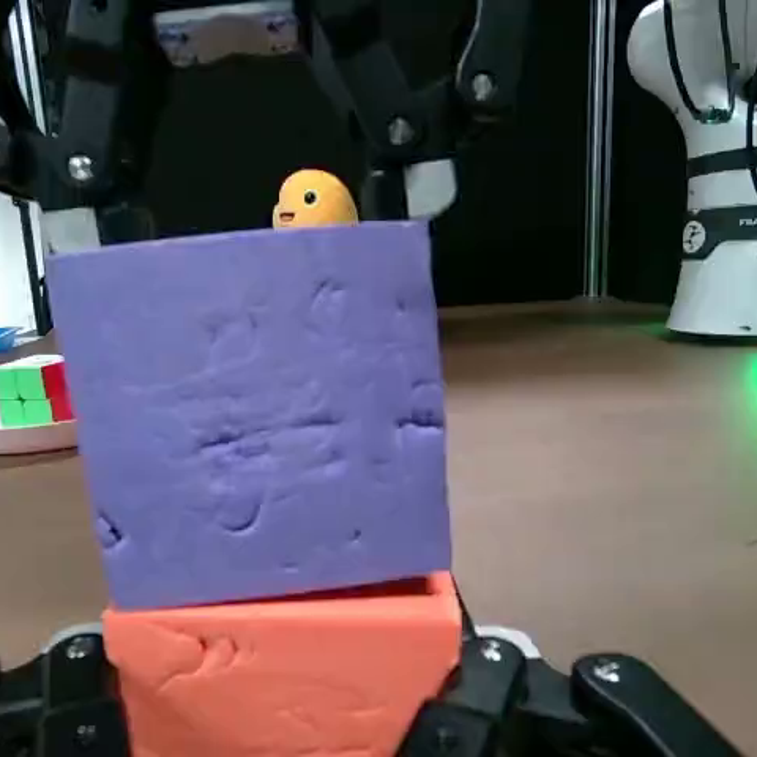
If the image were displayed upside down on a monitor, which of the purple block at (257, 390) or the yellow toy would a viewer see further down the screen? Answer: the yellow toy
A laser rangefinder at the camera fires one pulse that strikes both the orange block at (327, 674) and the yellow toy. Does the reflection off the orange block at (327, 674) come back earlier? Answer: yes
If the photo were a map with north at the top, would the purple block at (257, 390) be north of the orange block at (327, 674)? Answer: yes
